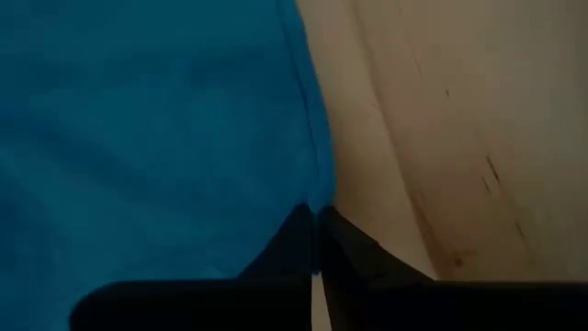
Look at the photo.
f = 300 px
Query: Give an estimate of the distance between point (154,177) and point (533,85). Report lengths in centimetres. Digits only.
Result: 14.5
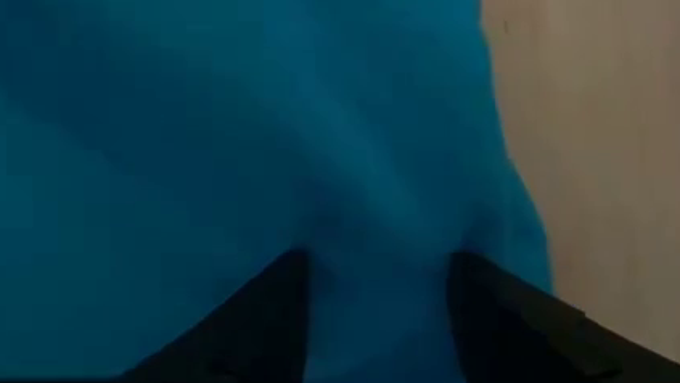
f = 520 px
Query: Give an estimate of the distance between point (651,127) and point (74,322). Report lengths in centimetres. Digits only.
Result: 13.7
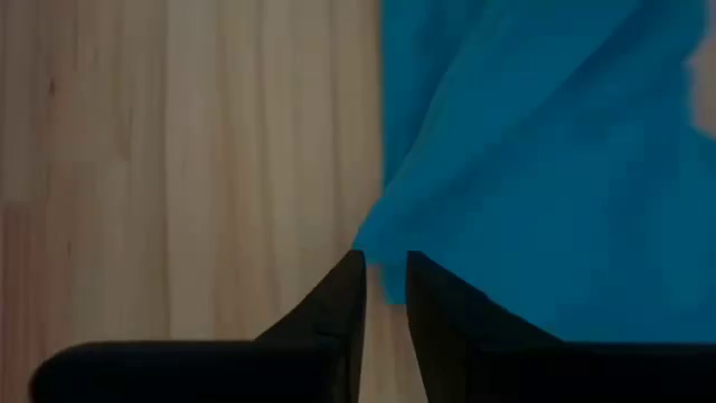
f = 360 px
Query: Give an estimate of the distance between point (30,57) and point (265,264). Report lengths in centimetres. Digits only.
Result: 18.1
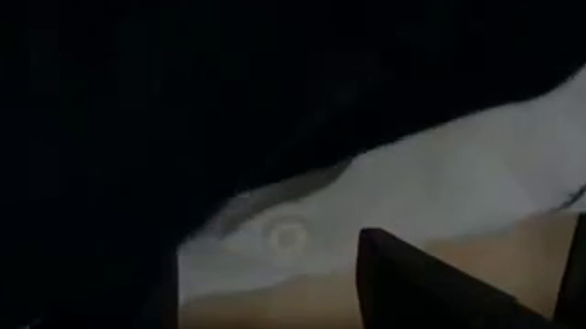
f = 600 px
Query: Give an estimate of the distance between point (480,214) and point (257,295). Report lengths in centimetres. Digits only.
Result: 6.9
